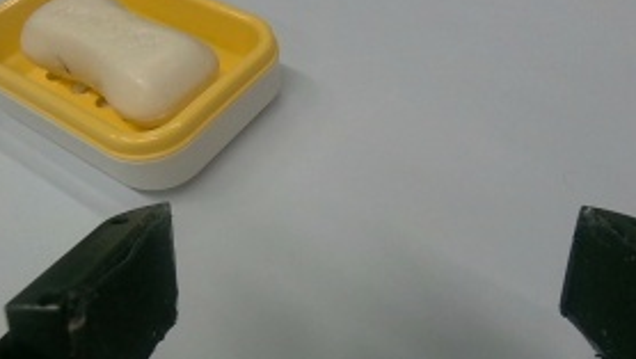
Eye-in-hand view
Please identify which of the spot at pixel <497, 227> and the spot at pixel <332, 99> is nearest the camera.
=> the spot at pixel <497, 227>
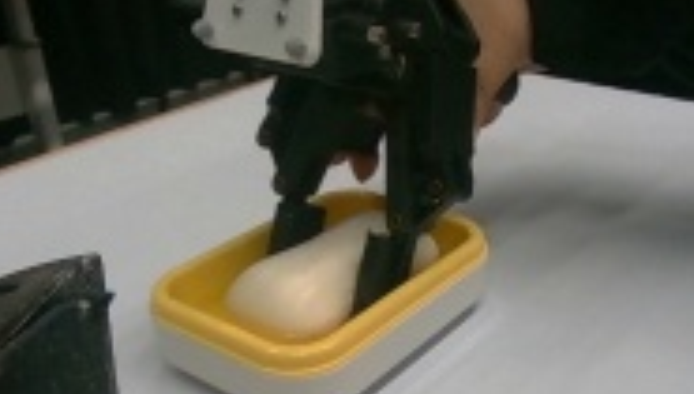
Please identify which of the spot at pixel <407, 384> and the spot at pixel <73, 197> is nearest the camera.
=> the spot at pixel <407, 384>
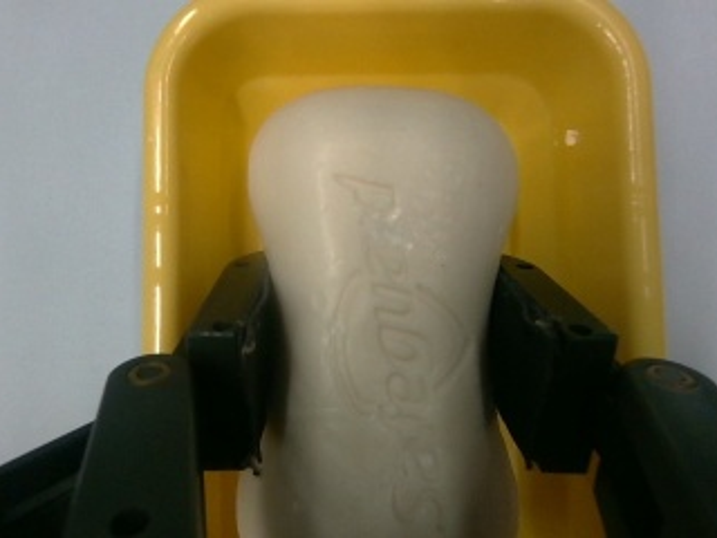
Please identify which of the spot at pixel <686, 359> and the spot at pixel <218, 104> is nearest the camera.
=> the spot at pixel <218, 104>
